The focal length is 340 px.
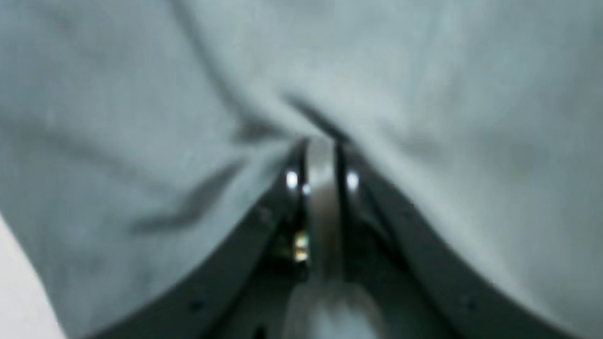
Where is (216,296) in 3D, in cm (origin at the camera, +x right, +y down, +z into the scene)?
(-1.5, 2.2, 6.0)

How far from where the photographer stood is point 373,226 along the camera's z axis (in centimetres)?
8.2

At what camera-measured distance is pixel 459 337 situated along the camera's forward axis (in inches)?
1.87

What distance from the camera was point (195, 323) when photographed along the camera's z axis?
53 millimetres

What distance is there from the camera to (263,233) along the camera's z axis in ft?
0.255

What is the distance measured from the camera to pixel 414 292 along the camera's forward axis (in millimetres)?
62

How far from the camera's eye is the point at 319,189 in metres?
0.097

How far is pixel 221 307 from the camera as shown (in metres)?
0.057

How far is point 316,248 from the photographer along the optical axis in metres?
0.098

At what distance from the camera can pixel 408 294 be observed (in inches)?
2.57

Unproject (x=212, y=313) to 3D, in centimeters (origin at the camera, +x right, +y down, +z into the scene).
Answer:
(-1.4, 2.4, 5.5)
